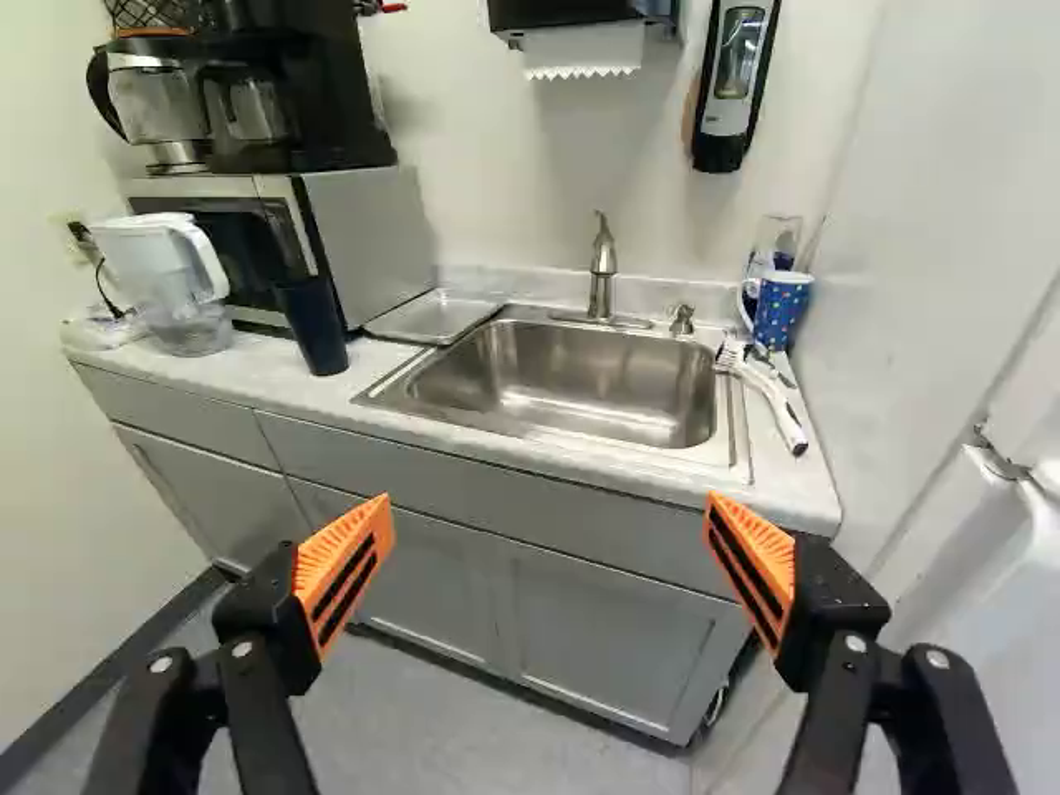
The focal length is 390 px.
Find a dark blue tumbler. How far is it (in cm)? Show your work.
Pixel: (312, 327)
Edge pixels: (300, 278), (330, 374)
Size in pixels = √((330 - 300)² + (374 - 278)²) = 101 px
Real size ≈ 16.9 cm
Depth = focal length · real size / size in pixels = 390 · 16.9 / 101 = 65.3 cm
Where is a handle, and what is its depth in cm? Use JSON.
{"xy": [747, 305], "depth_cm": 81.4}
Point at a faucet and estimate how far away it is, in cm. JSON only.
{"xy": [602, 274], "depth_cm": 88.9}
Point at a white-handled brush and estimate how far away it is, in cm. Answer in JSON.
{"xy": [766, 388], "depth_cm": 64.0}
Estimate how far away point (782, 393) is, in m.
0.643
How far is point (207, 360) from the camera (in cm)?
78.8
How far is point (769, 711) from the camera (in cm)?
52.7
